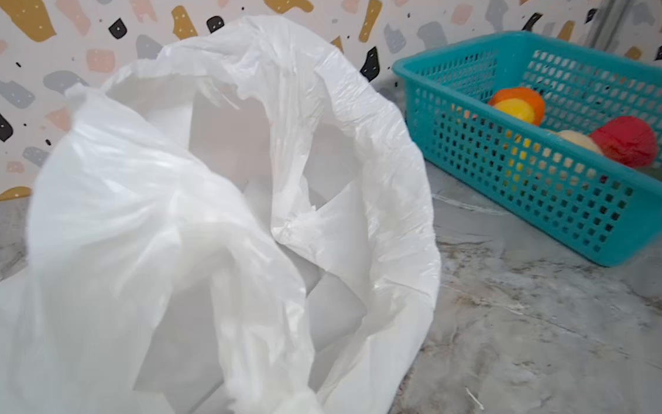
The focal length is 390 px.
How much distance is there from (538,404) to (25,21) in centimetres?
59.2

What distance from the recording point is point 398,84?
661 mm

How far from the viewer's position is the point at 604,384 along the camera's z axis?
320 mm

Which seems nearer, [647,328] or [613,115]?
[647,328]

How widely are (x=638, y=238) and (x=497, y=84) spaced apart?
13.84 inches

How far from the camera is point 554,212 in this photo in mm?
437

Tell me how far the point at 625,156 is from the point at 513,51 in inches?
9.28

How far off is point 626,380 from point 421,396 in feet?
0.54

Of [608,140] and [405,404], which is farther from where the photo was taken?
[608,140]

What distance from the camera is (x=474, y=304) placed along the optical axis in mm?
373

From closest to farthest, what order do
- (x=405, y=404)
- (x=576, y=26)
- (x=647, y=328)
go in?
1. (x=405, y=404)
2. (x=647, y=328)
3. (x=576, y=26)

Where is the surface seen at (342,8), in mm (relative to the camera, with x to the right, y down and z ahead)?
(8, -240, 562)

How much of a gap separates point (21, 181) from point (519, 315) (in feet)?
1.96

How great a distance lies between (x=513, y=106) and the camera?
0.56 meters

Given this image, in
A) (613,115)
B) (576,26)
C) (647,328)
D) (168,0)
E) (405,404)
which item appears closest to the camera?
(405,404)

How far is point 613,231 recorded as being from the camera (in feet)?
1.30

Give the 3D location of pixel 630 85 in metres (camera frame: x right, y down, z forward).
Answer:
(0.366, -0.135, 0.566)

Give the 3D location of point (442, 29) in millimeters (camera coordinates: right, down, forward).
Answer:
(158, -239, 646)

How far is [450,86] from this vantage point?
61.8 centimetres

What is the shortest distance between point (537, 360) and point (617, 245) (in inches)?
5.60

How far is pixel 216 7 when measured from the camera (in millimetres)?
491

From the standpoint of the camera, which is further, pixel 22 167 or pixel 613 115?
pixel 613 115

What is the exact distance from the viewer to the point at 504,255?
427 millimetres
